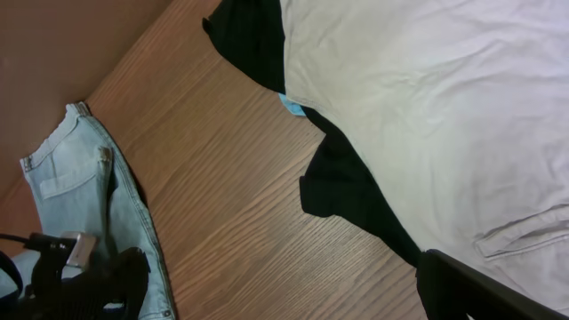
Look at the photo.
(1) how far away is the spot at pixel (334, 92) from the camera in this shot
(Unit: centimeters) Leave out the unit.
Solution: 35.5
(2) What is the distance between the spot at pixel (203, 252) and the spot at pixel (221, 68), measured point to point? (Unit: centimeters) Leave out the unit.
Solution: 28.7
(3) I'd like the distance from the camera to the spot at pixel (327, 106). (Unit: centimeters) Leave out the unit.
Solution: 35.9
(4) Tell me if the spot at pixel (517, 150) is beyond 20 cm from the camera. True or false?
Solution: true
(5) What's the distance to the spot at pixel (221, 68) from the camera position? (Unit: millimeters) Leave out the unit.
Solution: 459
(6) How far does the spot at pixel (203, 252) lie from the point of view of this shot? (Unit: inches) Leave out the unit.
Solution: 17.0
